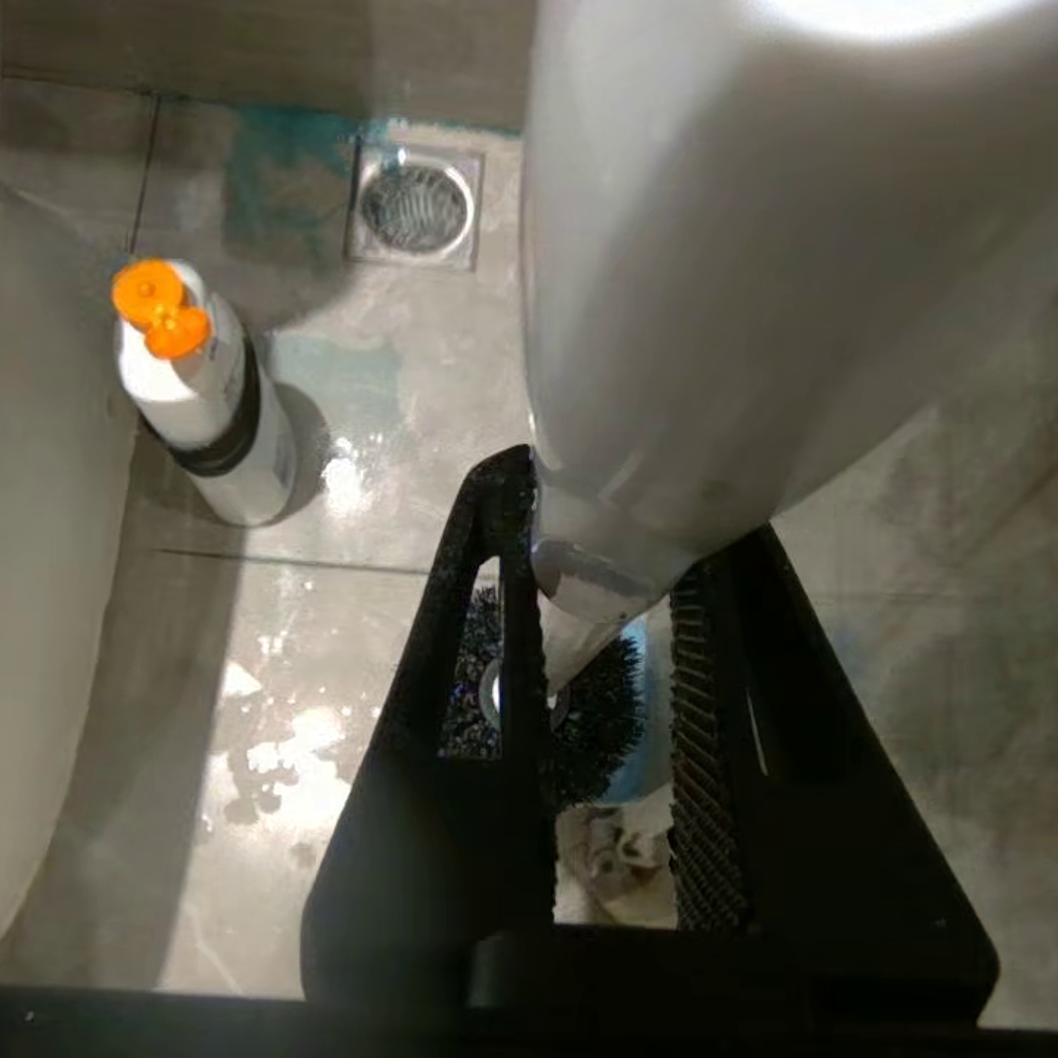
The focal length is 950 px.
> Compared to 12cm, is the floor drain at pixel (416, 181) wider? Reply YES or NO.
NO
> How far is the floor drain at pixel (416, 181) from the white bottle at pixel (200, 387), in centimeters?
It's about 36.1cm.
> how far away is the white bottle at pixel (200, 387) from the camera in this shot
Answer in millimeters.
Around 456mm.
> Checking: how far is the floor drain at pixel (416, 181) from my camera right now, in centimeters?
Approximately 74.3cm.
